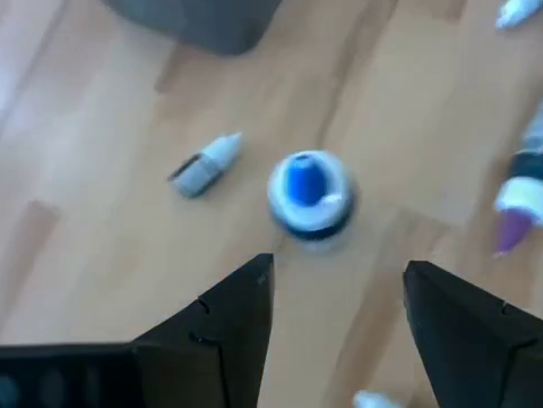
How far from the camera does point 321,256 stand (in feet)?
0.705

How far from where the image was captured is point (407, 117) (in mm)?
222

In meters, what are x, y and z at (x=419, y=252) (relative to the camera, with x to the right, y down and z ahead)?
(0.086, 0.028, 0.206)

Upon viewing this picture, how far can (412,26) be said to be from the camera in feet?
0.765

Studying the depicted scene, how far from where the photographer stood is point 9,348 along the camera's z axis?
0.123 ft

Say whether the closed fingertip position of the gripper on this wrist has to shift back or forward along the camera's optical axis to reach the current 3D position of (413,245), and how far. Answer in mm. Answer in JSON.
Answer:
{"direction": "forward", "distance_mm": 99}

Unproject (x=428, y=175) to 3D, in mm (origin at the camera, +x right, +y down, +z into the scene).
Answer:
(95, -17, 213)

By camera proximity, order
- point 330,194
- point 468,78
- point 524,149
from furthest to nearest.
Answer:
point 468,78 > point 524,149 > point 330,194

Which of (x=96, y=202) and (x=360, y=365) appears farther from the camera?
(x=96, y=202)

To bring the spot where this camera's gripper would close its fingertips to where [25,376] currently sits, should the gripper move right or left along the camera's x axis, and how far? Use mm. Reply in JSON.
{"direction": "left", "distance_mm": 45}

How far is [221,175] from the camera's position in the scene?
0.235 meters

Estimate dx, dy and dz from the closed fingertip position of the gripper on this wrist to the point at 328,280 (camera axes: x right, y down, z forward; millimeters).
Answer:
(12, 24, 104)

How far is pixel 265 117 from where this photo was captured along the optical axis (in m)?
0.238

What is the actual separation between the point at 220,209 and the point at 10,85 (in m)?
0.178

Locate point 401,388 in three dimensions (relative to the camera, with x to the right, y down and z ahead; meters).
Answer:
(0.071, 0.101, 0.194)

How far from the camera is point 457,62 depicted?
22.3 centimetres

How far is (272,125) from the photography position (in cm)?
23.6

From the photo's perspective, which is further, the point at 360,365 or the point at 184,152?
the point at 184,152

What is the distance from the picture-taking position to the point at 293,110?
0.236 metres

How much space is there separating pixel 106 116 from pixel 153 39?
6.2 cm

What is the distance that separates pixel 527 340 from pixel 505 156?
187 millimetres

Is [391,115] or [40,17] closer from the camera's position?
[391,115]

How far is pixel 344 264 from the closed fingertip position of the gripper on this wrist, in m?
0.107

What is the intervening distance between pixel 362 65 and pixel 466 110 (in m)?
0.072

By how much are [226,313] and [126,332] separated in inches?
7.26

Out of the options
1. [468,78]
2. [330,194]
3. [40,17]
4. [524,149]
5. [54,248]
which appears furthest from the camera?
[40,17]

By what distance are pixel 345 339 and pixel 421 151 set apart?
0.395 ft
